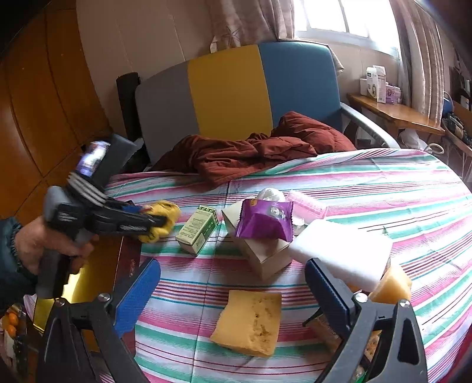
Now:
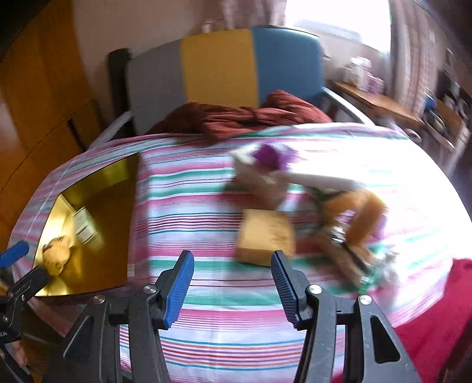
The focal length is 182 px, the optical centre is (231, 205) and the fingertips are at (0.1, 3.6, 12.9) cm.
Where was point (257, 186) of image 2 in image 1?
[249, 256]
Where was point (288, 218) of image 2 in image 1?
[285, 297]
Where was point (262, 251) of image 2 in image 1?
[238, 347]
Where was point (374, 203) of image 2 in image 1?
[391, 288]
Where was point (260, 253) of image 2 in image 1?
[236, 348]
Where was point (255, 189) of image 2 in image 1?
[248, 257]
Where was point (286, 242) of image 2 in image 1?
[269, 338]
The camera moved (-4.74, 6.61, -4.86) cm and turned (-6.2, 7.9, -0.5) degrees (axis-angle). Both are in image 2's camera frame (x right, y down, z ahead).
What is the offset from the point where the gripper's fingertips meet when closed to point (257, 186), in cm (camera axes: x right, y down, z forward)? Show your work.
Match in image 1: (249, 256)
Lens distortion: small
With the camera's turn undone = (249, 256) rotated by (6.2, -7.9, 0.5) degrees = (223, 235)
Shift in y = 235 − 186 = 49 px
Pixels from centre = 235 − 205 = 30 px
Depth = (focal length × move down − pixels from centre × move ahead) ÷ shift = (182 × 6.61 − 30 × (-4.86)) ÷ 49 = (1203.02 − (-145.8)) ÷ 49 = 1348.82 ÷ 49 = 27.5 cm
Right of the camera = (x − centre x) × depth ÷ focal length = (257 − 231) × 27.5 ÷ 182 = 3.9 cm
Down from the camera = (y − centre y) × depth ÷ focal length = (186 − 205) × 27.5 ÷ 182 = -2.9 cm
Offset = (right, down, depth) − fingertips = (3.9, -2.9, 27.5) − (0.1, 3.6, 12.9) = (3.8, -6.5, 14.6) cm
Between the fingers? no
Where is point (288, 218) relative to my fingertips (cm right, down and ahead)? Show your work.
Match in image 1: (285, 297)
Lens distortion: too large to triangulate
Estimated depth ≈ 22.5 cm
Right of the camera ≈ 7.2 cm
Down from the camera ≈ 1.6 cm
Offset = (right, down, depth) − fingertips = (7.2, 1.6, 22.5) − (0.1, 3.6, 12.9) = (7.1, -2.0, 9.6) cm
Between the fingers? no
